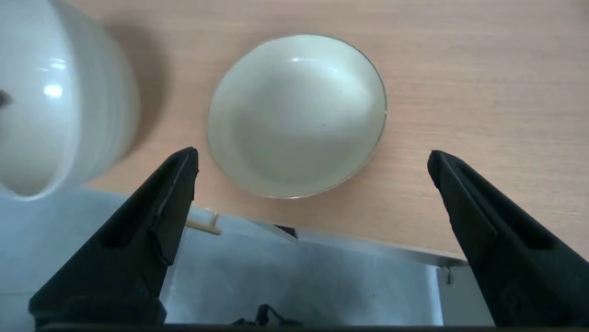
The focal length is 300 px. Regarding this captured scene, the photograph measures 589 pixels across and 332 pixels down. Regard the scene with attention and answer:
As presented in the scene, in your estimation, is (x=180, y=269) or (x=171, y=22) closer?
(x=171, y=22)

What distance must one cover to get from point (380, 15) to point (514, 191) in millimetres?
184

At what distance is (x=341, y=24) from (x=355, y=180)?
0.499 ft

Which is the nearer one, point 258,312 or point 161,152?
point 161,152

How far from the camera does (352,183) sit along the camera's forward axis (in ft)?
0.715

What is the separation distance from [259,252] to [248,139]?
0.793 m

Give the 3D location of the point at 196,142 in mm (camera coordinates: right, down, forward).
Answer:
(-84, -19, 258)

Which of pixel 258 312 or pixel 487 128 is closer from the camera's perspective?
pixel 487 128

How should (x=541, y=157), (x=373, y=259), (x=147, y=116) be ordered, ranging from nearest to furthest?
(x=541, y=157) → (x=147, y=116) → (x=373, y=259)

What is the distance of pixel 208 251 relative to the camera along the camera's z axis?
1.011 metres

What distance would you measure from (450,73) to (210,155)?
0.205 m

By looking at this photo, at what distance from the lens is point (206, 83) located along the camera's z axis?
0.281 meters

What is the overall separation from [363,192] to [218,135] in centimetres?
12.5

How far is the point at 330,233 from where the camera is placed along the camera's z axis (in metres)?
0.208

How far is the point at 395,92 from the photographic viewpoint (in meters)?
0.239

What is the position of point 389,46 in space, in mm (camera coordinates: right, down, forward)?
(82, -101, 257)

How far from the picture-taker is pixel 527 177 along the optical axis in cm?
19.7

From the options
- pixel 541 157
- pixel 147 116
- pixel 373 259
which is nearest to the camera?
pixel 541 157

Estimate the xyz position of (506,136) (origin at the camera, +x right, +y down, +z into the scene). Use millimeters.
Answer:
(150, -19, 210)

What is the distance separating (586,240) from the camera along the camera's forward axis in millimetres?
178

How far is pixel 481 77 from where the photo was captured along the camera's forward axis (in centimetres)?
23.1

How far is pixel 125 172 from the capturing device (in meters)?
0.260

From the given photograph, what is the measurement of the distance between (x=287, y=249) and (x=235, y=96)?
0.766 metres
